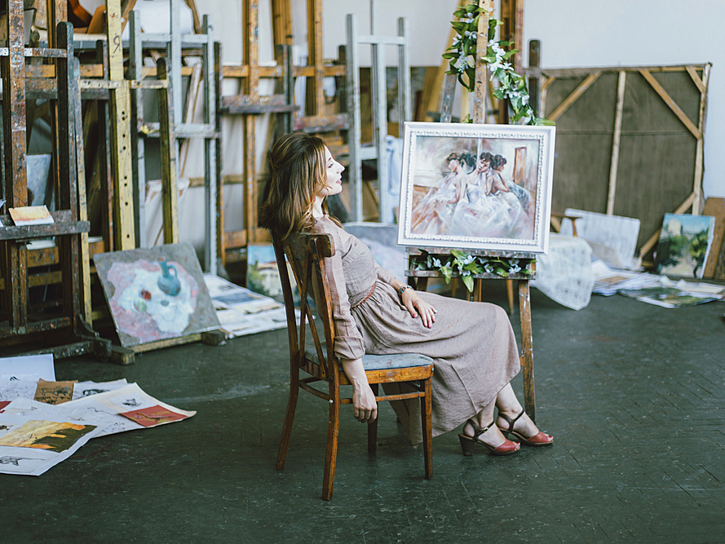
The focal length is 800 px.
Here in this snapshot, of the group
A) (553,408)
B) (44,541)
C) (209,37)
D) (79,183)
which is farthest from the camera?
(209,37)

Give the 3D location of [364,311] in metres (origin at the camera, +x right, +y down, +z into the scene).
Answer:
(0.01, 0.14, 2.80)

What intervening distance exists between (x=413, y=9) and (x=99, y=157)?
14.1 feet

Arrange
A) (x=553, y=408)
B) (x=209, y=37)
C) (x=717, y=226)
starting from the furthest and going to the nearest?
(x=717, y=226) > (x=209, y=37) > (x=553, y=408)

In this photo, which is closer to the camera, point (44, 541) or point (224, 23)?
point (44, 541)

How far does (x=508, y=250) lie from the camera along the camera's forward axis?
11.2 ft

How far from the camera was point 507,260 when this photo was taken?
3.48 meters

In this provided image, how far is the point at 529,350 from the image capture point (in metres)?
3.40

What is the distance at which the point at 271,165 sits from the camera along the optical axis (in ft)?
9.28

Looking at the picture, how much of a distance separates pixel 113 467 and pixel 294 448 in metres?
0.69

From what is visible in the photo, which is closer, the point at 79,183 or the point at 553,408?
the point at 553,408

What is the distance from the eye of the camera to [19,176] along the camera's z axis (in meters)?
3.99

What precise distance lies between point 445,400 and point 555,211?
4.75 metres

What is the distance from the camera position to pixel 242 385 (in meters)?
3.98

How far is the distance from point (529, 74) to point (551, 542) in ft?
15.0

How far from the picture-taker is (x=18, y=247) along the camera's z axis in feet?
13.7

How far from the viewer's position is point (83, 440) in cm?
316

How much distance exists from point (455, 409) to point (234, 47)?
4825 millimetres

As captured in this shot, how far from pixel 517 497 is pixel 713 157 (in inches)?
197

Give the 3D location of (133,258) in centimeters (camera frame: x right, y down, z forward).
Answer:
(-136, -8, 473)

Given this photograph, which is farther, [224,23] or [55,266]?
[224,23]

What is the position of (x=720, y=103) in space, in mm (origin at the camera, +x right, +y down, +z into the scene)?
(2979, -1398, 6611)

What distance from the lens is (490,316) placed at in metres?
2.94
